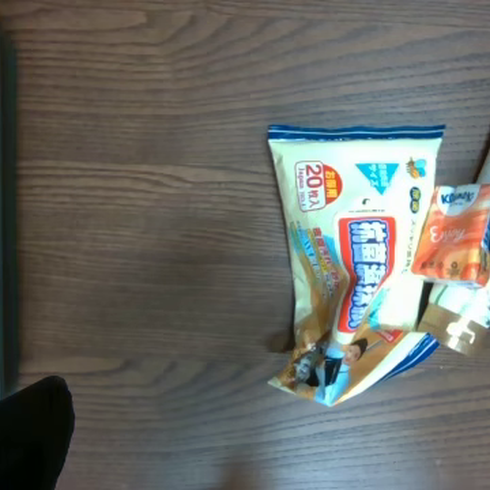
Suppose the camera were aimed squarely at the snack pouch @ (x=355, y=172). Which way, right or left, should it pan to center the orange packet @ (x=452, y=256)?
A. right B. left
A.
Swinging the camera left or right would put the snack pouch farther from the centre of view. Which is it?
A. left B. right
A.
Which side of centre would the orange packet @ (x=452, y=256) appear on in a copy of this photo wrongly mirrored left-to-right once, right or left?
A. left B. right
A.
